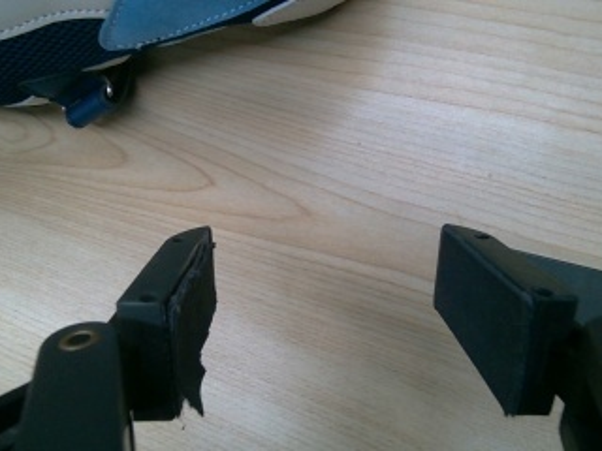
Along the camera's viewing axis, the surface at (523, 389) is 0.073 meters out.
Of the two, the surface at (108, 354) and the surface at (277, 115), the one nearest the camera is the surface at (108, 354).
In the depth comparison of the surface at (458, 265) and the surface at (431, 357), the closer one is the surface at (458, 265).
